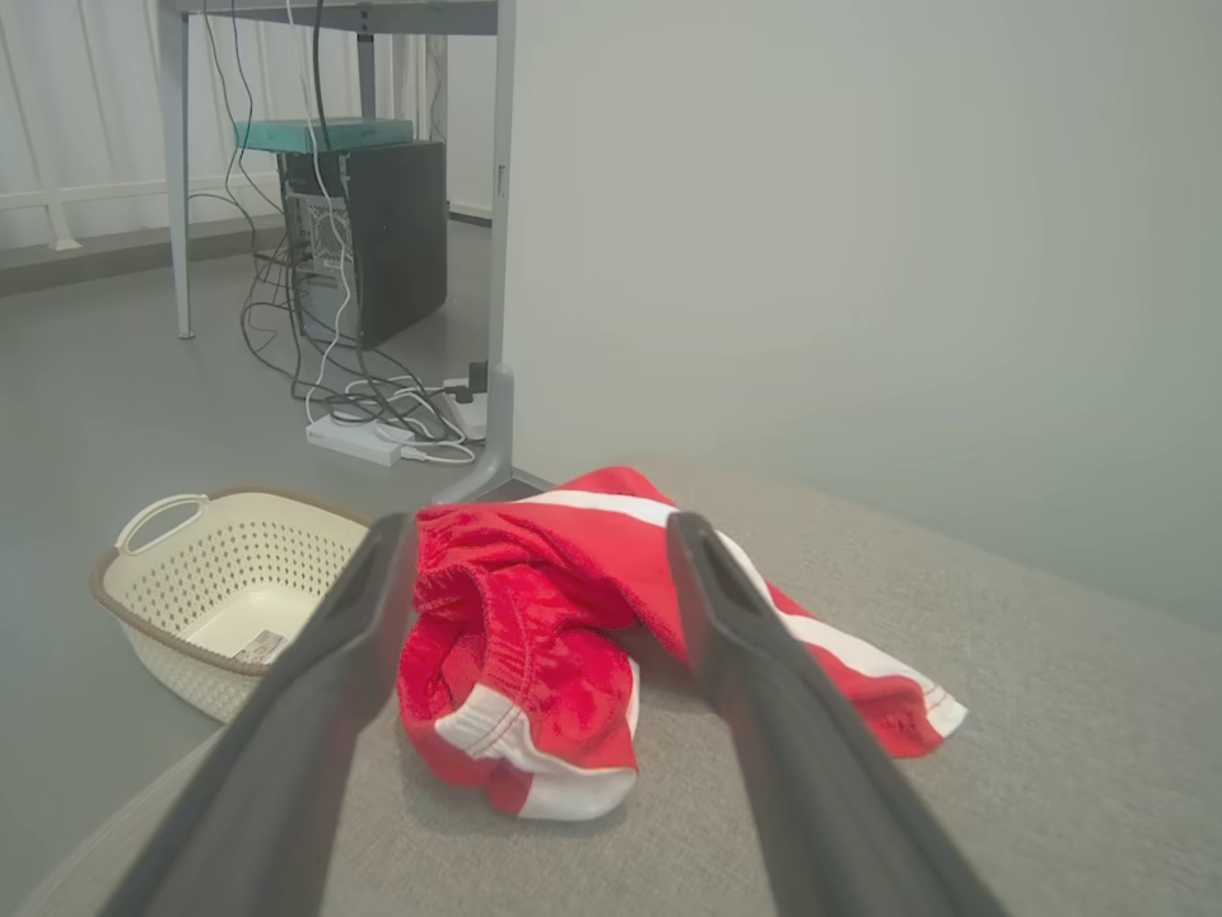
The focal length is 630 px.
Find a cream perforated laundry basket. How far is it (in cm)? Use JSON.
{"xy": [211, 594], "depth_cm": 75.5}
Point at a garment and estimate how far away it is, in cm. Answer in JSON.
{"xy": [545, 575], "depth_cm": 24.7}
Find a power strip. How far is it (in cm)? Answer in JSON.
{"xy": [346, 437], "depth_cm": 117.0}
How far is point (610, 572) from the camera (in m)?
0.241
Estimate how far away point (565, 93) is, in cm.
69.4
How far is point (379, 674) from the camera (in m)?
0.083
